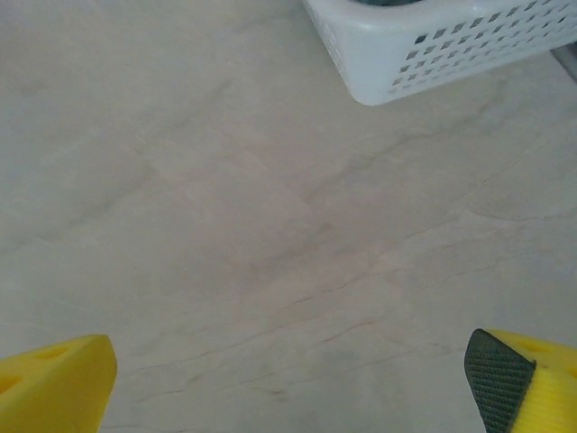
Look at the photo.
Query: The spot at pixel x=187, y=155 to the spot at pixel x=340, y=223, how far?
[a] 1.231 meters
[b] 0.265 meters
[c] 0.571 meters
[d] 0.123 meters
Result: [d]
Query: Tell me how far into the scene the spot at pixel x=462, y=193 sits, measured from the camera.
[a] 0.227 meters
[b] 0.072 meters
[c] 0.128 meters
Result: [a]
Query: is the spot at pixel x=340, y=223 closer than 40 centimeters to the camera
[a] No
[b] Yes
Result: [b]
